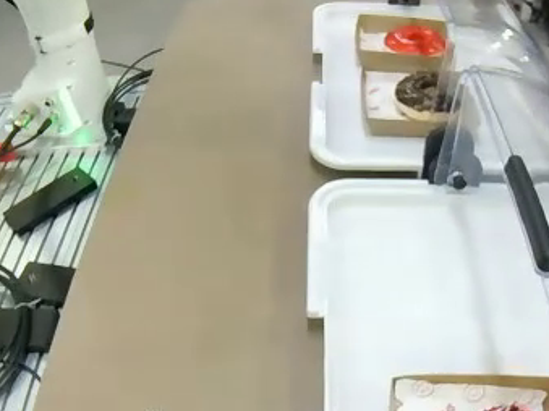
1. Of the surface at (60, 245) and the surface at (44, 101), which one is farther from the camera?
The surface at (44, 101).
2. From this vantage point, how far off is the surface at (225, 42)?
The surface at (225, 42) sits about 95.2 centimetres away.
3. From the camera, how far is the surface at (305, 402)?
The surface at (305, 402) sits about 46.2 centimetres away.
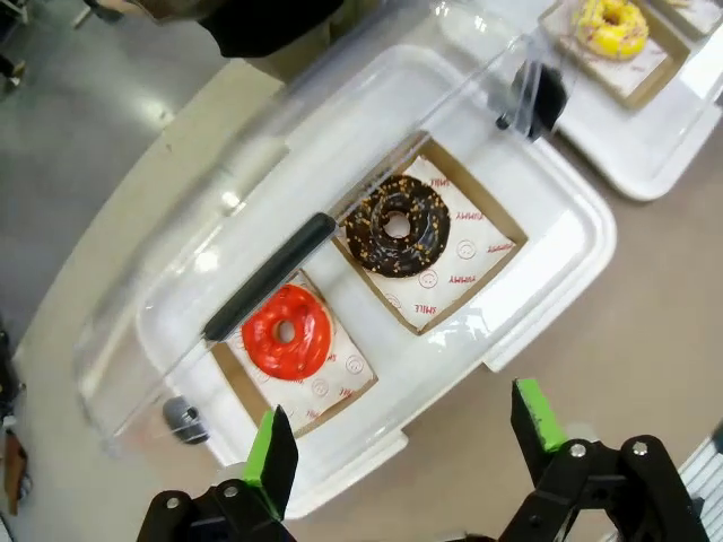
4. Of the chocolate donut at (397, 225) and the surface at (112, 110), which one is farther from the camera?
The surface at (112, 110).
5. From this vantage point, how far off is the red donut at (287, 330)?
The red donut at (287, 330) sits about 36.4 centimetres away.
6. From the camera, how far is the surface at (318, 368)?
The surface at (318, 368) sits about 35.4 centimetres away.
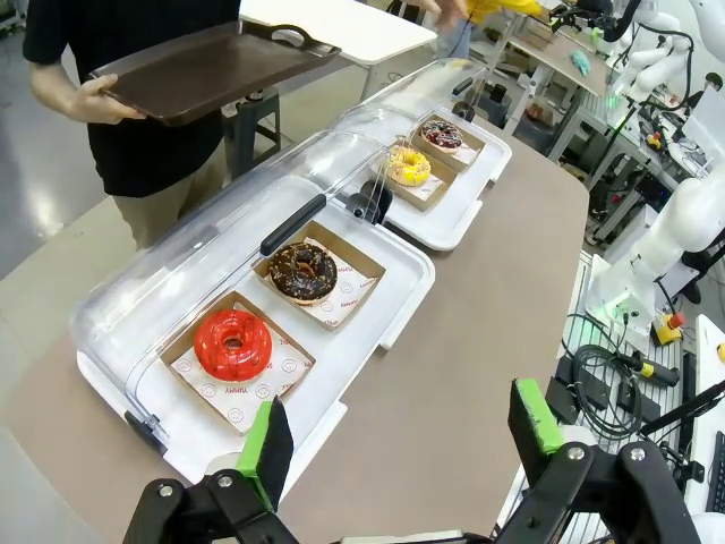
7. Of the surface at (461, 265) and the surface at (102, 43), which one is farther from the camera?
The surface at (461, 265).
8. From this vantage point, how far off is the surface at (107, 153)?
The surface at (107, 153) sits about 62.9 centimetres away.
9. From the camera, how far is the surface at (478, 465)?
The surface at (478, 465) sits about 53.6 centimetres away.
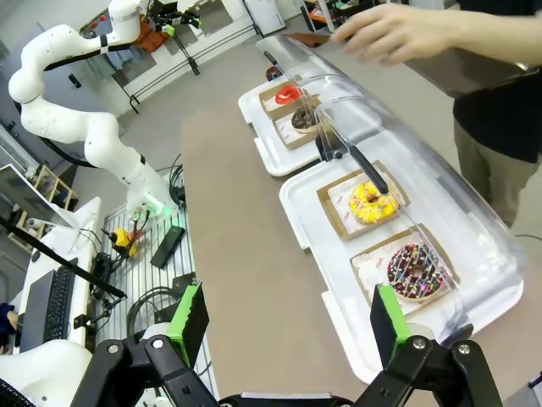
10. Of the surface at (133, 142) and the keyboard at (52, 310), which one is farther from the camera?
The surface at (133, 142).
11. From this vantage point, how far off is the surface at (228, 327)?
The surface at (228, 327) sits about 55.3 centimetres away.
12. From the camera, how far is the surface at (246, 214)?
The surface at (246, 214) sits about 70.5 centimetres away.
